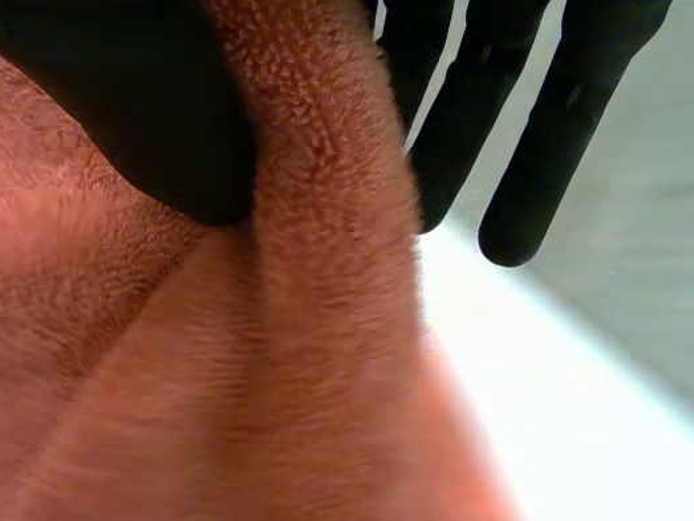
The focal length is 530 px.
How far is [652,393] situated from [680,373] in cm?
2.8

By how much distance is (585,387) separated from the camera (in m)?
0.39

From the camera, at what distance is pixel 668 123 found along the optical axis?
427mm

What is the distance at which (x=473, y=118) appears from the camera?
127mm

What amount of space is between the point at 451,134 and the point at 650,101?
0.39 metres

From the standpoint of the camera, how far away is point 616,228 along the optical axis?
0.46m

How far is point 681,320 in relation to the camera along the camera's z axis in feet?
1.42

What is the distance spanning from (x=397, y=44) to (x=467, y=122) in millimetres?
27

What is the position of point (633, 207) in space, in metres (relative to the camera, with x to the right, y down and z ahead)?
(0.251, -0.047, 0.453)

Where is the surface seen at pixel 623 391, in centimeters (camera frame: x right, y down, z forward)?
(22.3, 10.6, 42.1)

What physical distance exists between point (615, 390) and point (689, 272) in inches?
4.66

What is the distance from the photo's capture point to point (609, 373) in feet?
1.44

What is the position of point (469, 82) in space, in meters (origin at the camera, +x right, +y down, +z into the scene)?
(0.030, -0.043, 0.126)

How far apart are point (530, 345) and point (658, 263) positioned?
0.15 metres

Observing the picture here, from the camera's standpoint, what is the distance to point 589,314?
1.569 ft

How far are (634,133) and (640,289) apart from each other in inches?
5.34

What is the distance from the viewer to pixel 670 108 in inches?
16.67

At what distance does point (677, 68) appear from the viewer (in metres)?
0.41
